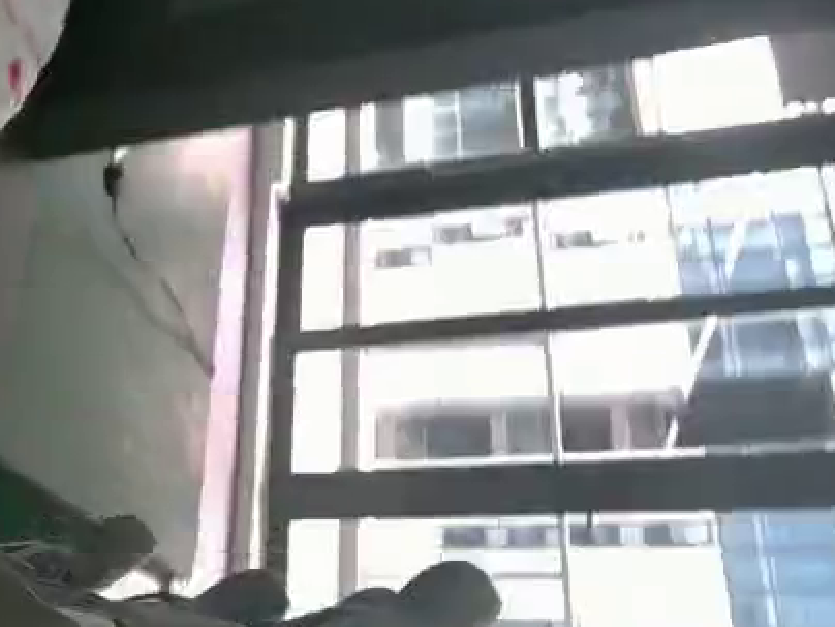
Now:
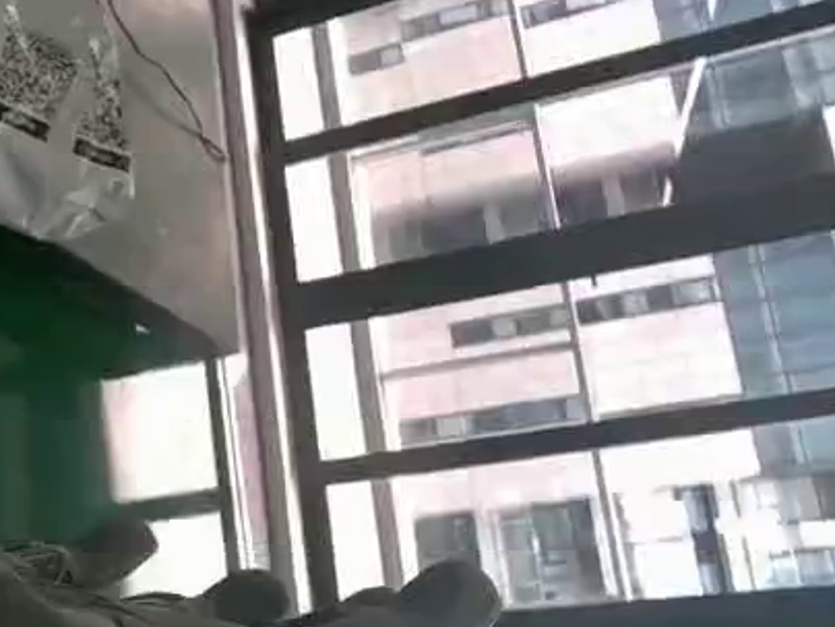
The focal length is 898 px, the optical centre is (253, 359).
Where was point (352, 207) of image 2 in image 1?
[358, 403]
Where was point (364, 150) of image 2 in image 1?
[378, 348]
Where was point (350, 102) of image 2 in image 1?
[371, 298]
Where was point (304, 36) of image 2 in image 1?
[337, 230]
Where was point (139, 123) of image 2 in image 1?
[128, 327]
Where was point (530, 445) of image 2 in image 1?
out of view
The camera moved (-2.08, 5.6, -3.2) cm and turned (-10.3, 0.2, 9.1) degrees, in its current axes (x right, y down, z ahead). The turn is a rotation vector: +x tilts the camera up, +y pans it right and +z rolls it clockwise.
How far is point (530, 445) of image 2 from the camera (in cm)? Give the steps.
In image 1: out of view, so can't triangulate
Depth ≈ 290.4 cm
